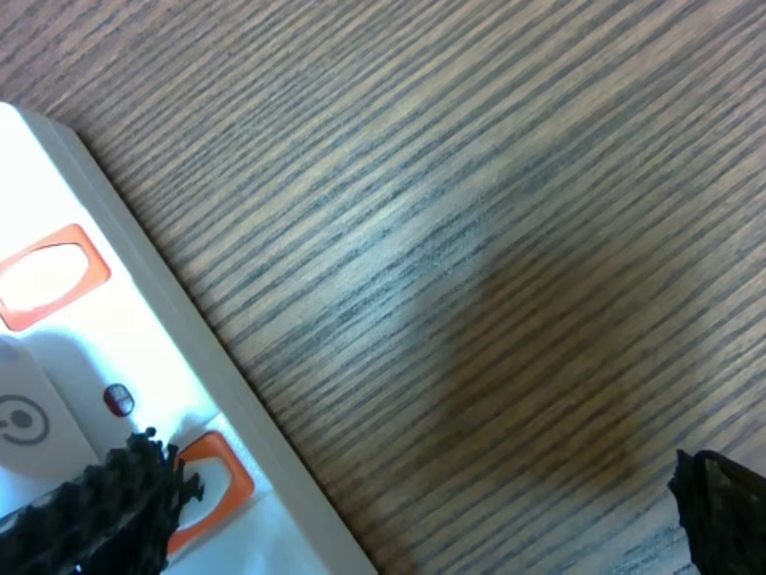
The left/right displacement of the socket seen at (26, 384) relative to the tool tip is 0.07 m left.
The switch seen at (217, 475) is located 0.04 m from the end effector's fingertips.
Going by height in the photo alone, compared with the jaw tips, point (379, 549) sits lower.
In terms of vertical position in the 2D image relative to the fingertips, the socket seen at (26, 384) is further up.
